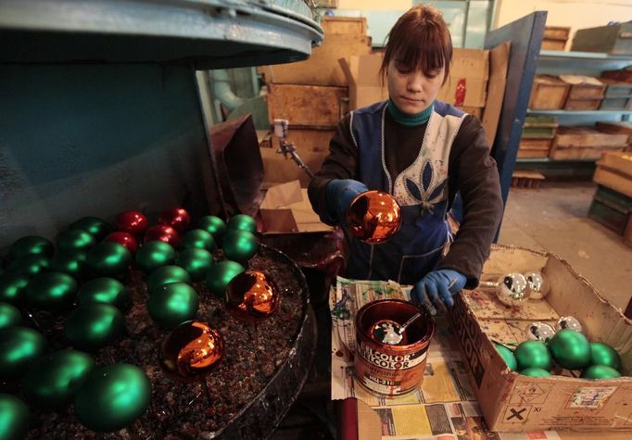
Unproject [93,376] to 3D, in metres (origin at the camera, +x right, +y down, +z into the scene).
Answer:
(-0.29, 0.20, 0.40)

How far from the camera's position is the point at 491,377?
1.62 ft

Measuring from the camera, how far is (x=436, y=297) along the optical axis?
1.87ft

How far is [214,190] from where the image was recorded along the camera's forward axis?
119 centimetres

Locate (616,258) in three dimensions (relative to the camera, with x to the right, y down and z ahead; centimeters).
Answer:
(193, 25, 199)

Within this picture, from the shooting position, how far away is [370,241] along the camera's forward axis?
525mm

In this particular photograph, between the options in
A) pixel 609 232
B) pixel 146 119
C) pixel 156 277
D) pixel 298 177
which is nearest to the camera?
pixel 156 277

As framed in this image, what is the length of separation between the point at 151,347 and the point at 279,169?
118 cm

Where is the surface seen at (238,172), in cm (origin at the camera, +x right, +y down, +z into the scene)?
(-40, -25, 162)

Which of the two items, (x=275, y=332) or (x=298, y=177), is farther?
(x=298, y=177)

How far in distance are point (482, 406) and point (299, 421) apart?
615 millimetres

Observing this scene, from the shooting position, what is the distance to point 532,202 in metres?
2.83

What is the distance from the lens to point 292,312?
2.21ft

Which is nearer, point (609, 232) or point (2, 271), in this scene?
point (2, 271)

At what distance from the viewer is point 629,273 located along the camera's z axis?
1.85 m

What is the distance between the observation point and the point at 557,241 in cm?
222

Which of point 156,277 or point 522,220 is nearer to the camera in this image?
point 156,277

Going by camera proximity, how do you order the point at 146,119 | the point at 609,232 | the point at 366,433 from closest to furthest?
1. the point at 366,433
2. the point at 146,119
3. the point at 609,232

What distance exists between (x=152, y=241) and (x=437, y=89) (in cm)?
74

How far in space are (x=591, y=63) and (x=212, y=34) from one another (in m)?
4.15

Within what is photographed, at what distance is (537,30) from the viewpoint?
4.24ft

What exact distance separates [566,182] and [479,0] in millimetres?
2056

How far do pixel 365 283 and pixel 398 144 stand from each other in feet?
1.22
